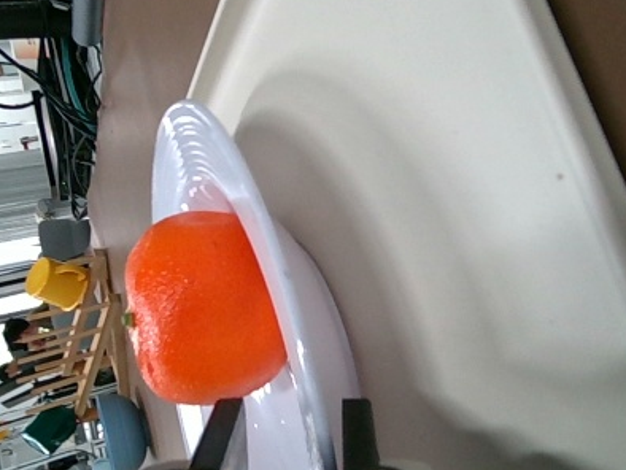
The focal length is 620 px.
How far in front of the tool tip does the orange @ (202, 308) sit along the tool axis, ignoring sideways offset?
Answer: Approximately 3.7 centimeters.
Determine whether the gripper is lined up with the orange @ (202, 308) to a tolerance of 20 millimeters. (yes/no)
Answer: No.
